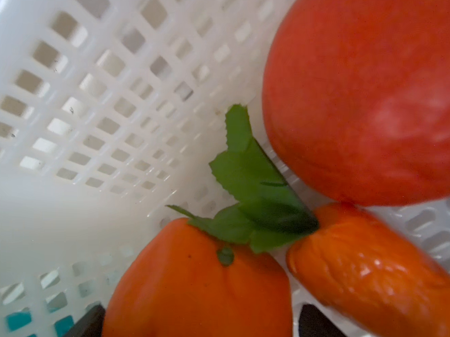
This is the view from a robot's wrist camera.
Prompt: Tell me whether the red tomato located at 391,93 needs to go down or up in the image to reach the carrot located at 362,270. Answer in JSON.
Response: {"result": "down"}

Prompt: Which way, closer to the camera or farther from it, must the carrot be carried to arrive at the red tomato located at 391,93? Answer in JSON.
Response: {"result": "closer"}

Prompt: Please indicate whether the red tomato located at 391,93 is to the left or right of the robot's gripper in the image. Answer in JSON.
Response: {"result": "right"}

Prompt: So, are my fingers currently right of the carrot? Answer in JSON.
Response: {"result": false}

